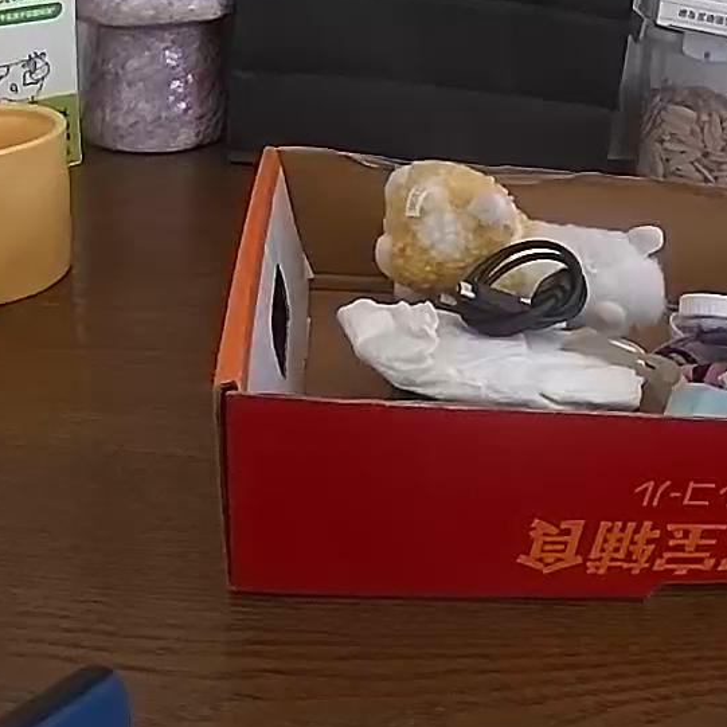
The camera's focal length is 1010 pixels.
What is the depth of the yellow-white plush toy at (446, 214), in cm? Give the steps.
Actual size ≈ 5.8 cm
Endpoints: (378, 268), (492, 178)
Size in the image = √((492 - 378)² + (268 - 178)²) = 145 px
Depth = focal length × actual size / size in the image = 1010 × 5.8 / 145 = 40.4 cm
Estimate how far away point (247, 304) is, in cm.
30.1
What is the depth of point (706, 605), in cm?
31.4
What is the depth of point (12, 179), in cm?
41.3
